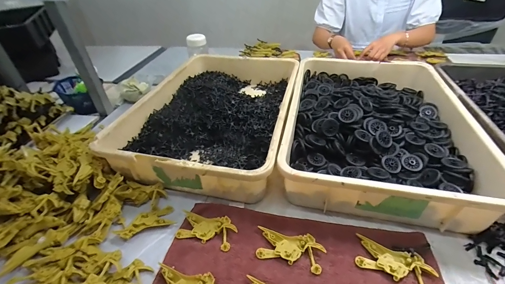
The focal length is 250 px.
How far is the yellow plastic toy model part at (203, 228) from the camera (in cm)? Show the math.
Endpoints: (185, 217), (238, 231)
Physical size ≈ 9.2 cm
Size in pixels = √((238 - 185)² + (231 - 217)²) = 55 px
Distance from the camera = focal length × physical size / size in pixels = 250 × 9.2 / 55 = 41.8 cm
